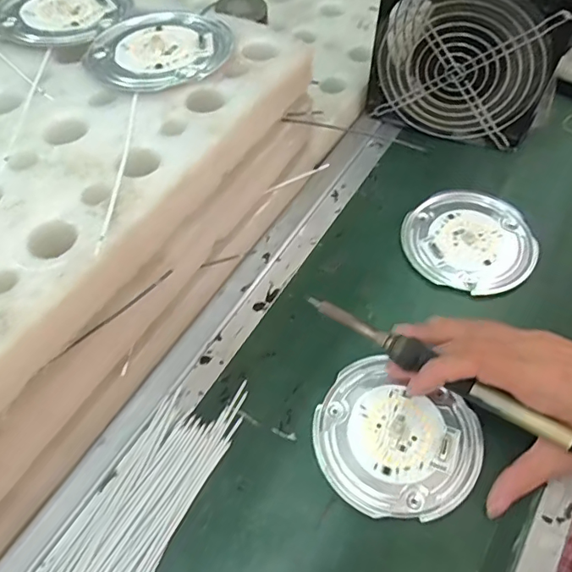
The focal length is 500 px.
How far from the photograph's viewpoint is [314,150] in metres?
0.457

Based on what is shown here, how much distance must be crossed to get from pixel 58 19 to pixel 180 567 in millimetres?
404

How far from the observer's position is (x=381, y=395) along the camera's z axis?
344 mm

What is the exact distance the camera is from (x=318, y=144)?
45.7 cm

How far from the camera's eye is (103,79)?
0.343 m

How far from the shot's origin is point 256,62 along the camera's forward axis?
364mm

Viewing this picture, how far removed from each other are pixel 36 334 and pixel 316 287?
0.697 ft

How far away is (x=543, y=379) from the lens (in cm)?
29.1

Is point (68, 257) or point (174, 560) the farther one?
point (174, 560)

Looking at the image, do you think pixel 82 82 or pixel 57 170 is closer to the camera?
pixel 57 170

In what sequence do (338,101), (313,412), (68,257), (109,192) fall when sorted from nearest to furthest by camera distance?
1. (68,257)
2. (109,192)
3. (313,412)
4. (338,101)

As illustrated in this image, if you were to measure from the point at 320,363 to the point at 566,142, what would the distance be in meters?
0.332

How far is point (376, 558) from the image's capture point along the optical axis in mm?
293

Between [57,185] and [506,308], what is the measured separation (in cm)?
32.3

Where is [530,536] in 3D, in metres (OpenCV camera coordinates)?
(0.145, 0.149, 0.295)

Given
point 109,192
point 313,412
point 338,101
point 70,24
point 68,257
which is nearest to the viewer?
point 68,257

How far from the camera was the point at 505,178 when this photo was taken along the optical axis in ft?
1.487

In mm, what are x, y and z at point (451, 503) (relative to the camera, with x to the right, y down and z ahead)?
(101, 133, 305)

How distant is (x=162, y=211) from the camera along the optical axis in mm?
293

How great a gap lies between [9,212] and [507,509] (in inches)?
13.10

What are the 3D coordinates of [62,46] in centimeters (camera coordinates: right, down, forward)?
(-16.6, -17.8, 37.1)

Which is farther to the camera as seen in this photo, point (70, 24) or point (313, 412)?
point (70, 24)

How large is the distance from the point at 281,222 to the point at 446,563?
0.276 metres
